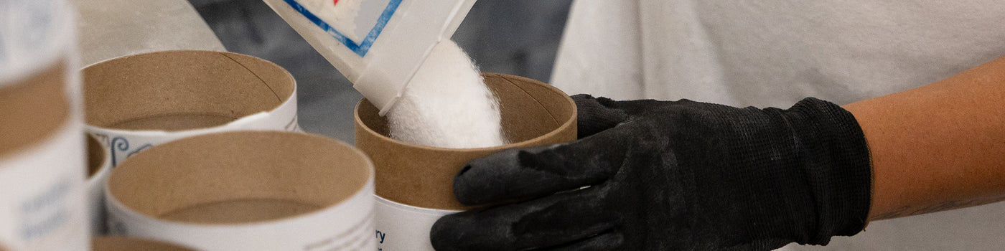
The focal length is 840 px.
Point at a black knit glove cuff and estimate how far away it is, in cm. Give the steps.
Location: (833, 166)
Opposite edges: (816, 98), (848, 235)
Size in the image = √((848 − 816)² + (235 − 98)²) = 141 px
True size ≈ 8.1 cm
Depth = focal length × true size ÷ size in the image = 840 × 8.1 ÷ 141 = 48.3 cm
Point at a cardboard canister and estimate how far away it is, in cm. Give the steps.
Location: (184, 98)
Opposite edges: (85, 105), (294, 90)
Size in the image = √((294 − 85)² + (105 − 90)²) = 210 px
True size ≈ 9.6 cm
Depth = focal length × true size ÷ size in the image = 840 × 9.6 ÷ 210 = 38.4 cm
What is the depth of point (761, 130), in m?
0.477
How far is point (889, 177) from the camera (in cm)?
49.6
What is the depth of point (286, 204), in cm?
30.1
